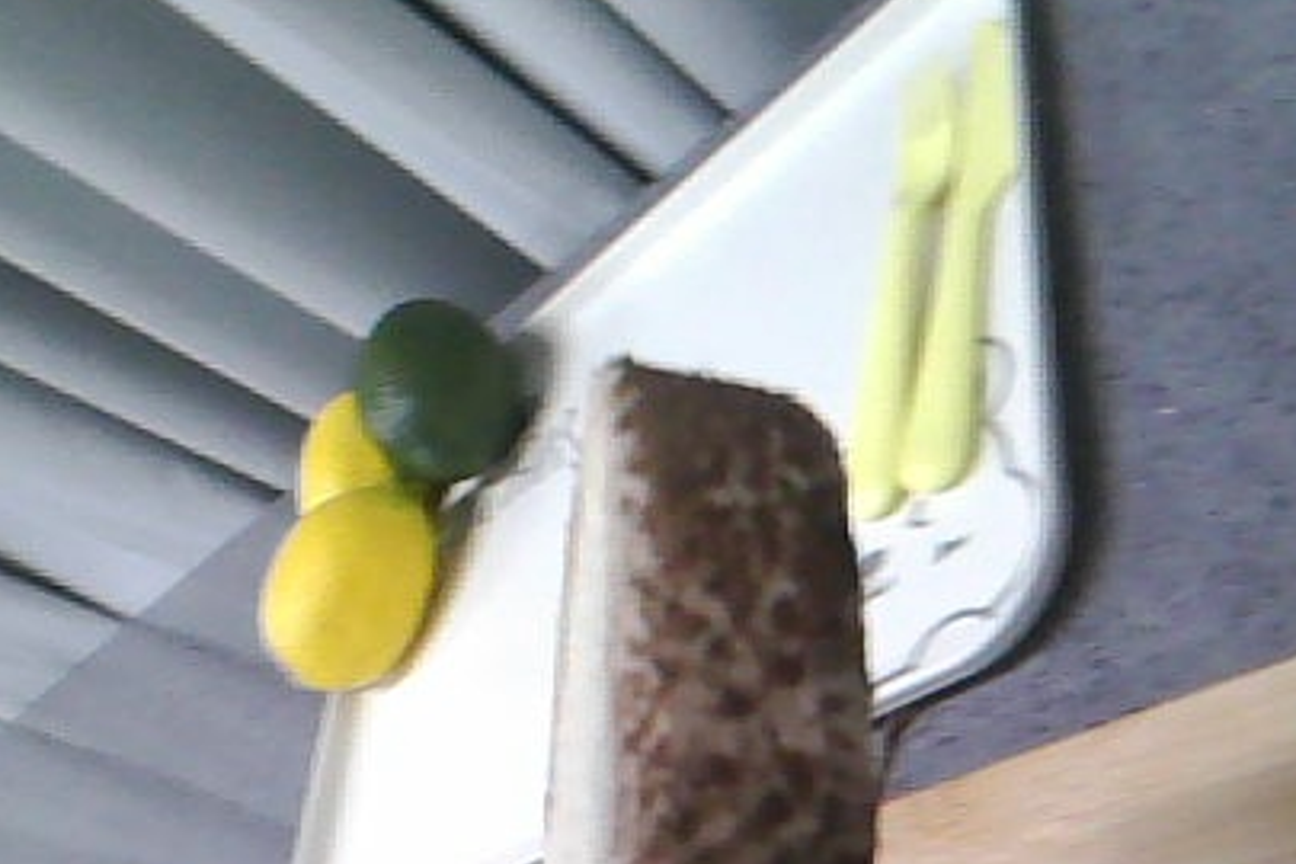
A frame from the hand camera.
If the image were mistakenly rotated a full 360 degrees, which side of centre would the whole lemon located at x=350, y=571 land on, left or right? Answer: Left.
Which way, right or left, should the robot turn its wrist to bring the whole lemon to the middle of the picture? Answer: Left.
